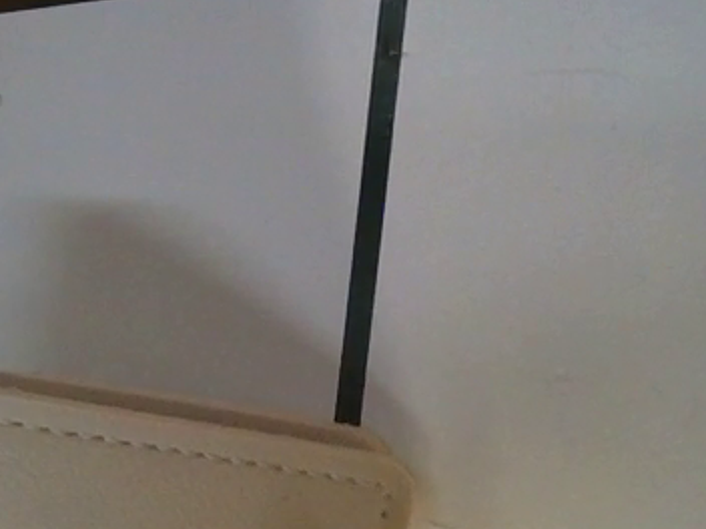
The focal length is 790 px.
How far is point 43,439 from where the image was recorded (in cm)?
9.1

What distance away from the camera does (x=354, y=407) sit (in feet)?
0.33

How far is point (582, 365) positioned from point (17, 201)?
100 millimetres

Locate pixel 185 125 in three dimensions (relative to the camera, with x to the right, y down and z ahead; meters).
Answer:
(-0.025, -0.021, 0.119)

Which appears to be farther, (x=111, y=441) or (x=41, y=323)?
(x=41, y=323)

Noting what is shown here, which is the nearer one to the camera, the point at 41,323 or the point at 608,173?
the point at 608,173

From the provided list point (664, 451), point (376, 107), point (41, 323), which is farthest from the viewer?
point (41, 323)

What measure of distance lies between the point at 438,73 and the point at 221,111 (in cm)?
3.4

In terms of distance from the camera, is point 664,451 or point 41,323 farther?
point 41,323

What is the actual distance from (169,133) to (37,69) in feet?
0.11

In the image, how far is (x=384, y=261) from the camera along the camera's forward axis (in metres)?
0.10

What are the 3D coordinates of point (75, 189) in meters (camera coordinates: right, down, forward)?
(-0.046, -0.012, 0.131)

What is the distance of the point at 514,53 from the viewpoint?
9.5cm

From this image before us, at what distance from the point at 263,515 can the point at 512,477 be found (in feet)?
0.10

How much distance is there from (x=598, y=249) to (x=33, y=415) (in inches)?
2.66

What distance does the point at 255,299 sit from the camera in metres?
0.11

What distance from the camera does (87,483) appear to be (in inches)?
3.57

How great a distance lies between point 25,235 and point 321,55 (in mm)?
64

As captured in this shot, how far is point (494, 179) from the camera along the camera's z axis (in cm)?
9.5

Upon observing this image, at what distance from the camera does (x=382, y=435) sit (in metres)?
0.10

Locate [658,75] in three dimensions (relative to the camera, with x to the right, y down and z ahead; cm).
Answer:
(3.3, -2.0, 8.7)

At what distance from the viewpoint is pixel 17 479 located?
0.09 meters

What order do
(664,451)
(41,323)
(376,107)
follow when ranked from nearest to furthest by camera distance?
(664,451) → (376,107) → (41,323)
